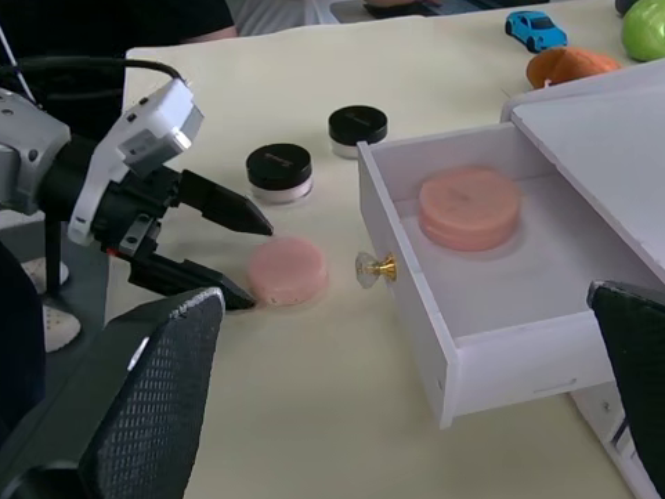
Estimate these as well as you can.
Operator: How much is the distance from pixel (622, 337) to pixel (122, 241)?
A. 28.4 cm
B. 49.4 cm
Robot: A
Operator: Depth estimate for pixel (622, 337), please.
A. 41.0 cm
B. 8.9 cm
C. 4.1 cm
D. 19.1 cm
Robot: B
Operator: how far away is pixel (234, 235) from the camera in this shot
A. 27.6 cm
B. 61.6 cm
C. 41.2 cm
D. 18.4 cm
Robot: C
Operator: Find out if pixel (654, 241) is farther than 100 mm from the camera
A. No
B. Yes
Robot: B
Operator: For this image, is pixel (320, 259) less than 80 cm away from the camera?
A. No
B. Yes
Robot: B
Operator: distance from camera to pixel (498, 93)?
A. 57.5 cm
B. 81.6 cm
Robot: A
